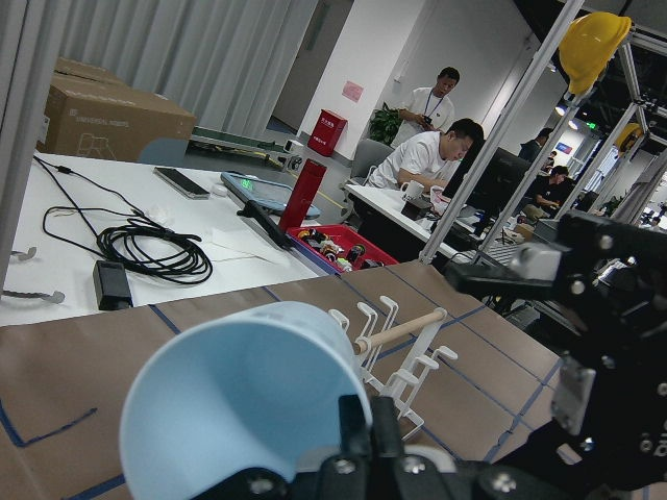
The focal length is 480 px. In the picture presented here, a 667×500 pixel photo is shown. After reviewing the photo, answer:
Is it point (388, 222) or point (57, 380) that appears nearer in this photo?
point (57, 380)

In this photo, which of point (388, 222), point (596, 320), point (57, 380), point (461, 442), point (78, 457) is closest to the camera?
point (596, 320)

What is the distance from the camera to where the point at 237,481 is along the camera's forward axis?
0.105 metres

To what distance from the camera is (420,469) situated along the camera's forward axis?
0.111m

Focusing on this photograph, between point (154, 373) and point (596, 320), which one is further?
point (596, 320)

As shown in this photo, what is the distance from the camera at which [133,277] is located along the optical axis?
888 millimetres

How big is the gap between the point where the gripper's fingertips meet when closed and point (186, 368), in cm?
7.7

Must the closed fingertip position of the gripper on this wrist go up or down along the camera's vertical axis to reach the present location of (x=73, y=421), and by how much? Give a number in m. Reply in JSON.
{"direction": "down", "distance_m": 0.114}

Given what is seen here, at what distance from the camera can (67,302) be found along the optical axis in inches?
29.60

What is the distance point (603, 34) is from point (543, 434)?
5.829 feet

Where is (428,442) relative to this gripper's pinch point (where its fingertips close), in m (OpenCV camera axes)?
(0.125, 0.225, 0.557)

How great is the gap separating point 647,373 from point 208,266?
3.047 feet

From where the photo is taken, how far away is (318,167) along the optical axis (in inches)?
52.91

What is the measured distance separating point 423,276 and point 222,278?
1.948 feet

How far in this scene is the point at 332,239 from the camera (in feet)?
4.906

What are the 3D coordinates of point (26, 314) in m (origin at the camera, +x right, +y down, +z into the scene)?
(-0.446, 0.089, 0.695)

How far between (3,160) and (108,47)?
3.521 metres

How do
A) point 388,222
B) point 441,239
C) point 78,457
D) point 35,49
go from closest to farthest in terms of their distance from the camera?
point 35,49, point 78,457, point 441,239, point 388,222

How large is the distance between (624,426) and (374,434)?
0.145 m

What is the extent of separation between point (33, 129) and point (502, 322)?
3.915 ft

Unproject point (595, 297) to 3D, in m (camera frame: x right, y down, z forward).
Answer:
(0.111, 0.019, 0.207)

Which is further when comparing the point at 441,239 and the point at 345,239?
the point at 345,239

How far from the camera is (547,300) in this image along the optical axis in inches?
8.20

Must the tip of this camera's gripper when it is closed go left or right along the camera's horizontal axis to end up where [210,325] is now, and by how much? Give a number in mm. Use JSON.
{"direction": "left", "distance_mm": 56}

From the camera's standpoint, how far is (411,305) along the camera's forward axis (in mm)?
1147

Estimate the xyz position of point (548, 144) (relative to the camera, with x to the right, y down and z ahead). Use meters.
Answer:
(0.792, -0.402, 1.801)

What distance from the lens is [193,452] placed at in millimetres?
186
